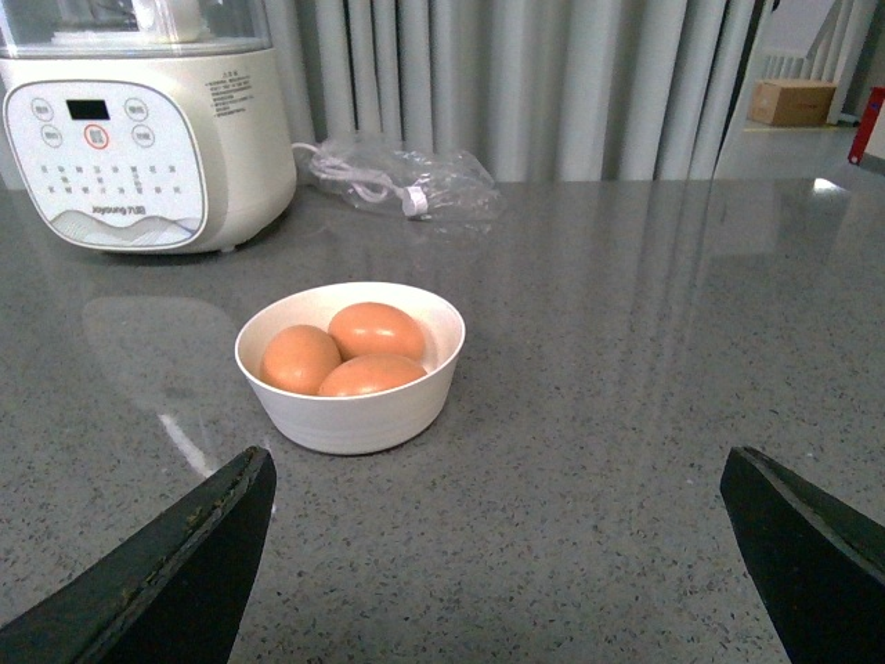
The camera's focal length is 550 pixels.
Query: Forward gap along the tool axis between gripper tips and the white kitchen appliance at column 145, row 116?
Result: Around 0.361 m forward.
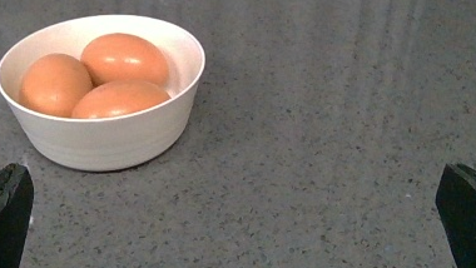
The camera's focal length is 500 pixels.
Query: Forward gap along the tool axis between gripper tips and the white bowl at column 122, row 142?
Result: Around 0.126 m forward.
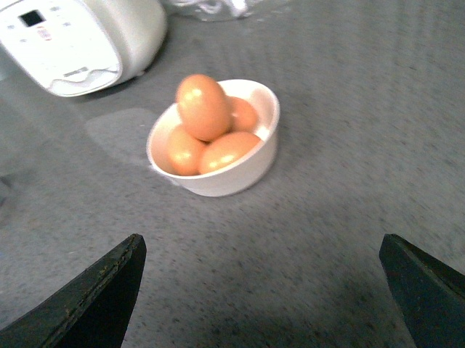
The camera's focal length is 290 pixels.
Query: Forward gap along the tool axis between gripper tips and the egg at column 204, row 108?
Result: Around 0.142 m forward.
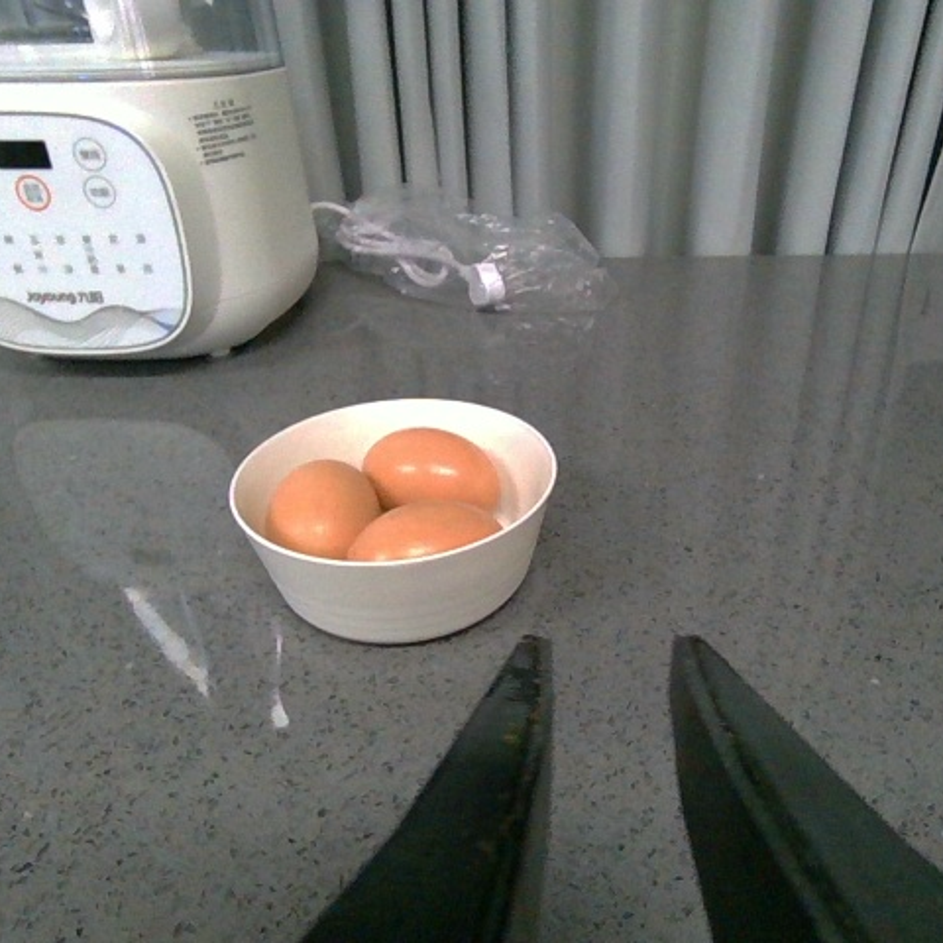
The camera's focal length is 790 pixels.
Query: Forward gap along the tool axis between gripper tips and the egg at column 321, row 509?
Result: Around 0.161 m forward.
